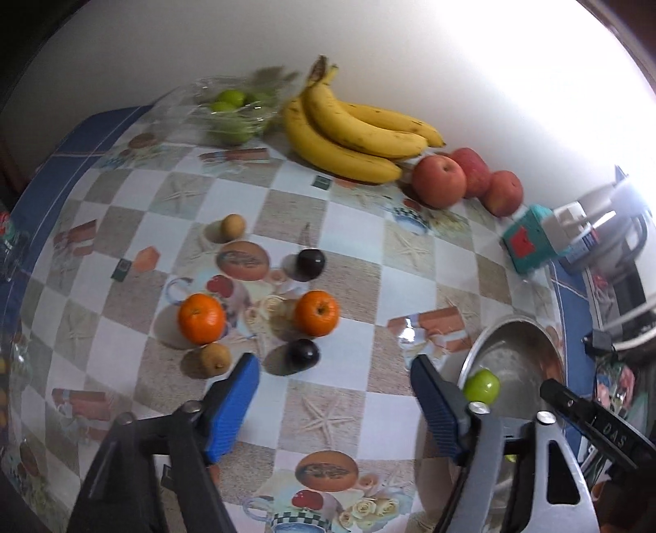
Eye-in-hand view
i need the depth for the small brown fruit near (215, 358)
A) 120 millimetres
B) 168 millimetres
B)
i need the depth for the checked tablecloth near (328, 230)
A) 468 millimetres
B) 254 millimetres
B)
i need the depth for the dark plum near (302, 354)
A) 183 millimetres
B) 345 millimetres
A)
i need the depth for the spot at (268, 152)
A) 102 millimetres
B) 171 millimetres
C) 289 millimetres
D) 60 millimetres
C)
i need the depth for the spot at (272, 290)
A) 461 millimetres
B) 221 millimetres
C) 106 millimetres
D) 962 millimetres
B)
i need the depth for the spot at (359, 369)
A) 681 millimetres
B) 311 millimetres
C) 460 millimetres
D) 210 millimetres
D)
